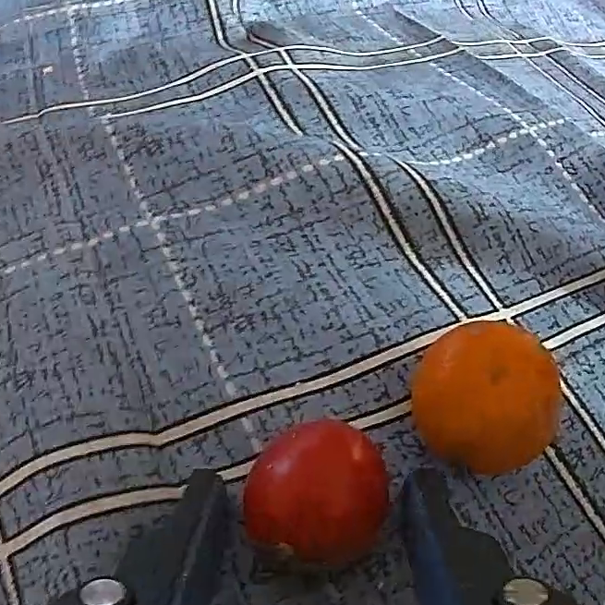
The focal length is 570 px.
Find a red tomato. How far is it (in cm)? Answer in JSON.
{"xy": [316, 500], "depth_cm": 10.4}
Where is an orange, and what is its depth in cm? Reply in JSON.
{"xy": [487, 397], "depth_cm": 11.7}
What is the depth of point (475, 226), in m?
0.179
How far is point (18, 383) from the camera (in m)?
0.136
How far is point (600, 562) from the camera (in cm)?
12.4
